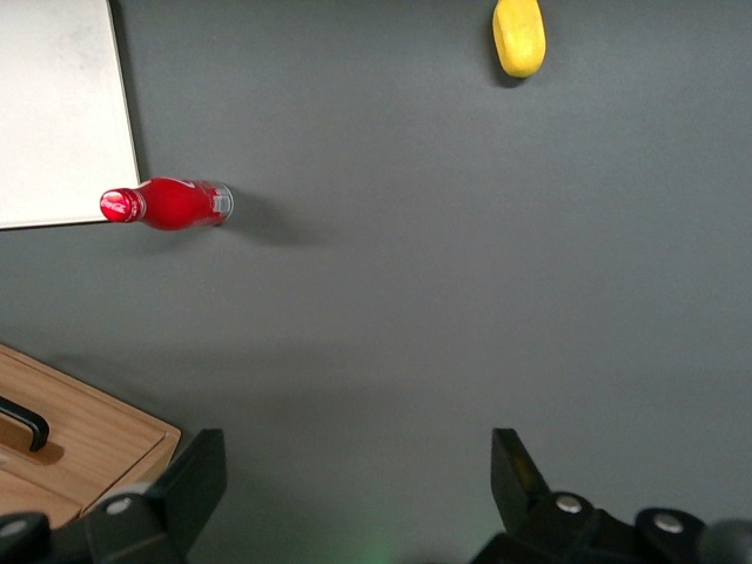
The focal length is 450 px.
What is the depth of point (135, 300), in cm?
55.9
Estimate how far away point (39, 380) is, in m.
0.542
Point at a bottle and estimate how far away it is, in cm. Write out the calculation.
Pixel: (168, 203)
Opposite edges: (164, 230), (169, 178)
Span in the image = √((169 − 164)² + (230 − 178)²) = 52 px
Physical span ≈ 4.9 cm
Distance = focal length × physical span / span in the image = 450 × 4.9 / 52 = 42.4 cm
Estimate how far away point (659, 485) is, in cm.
58.5
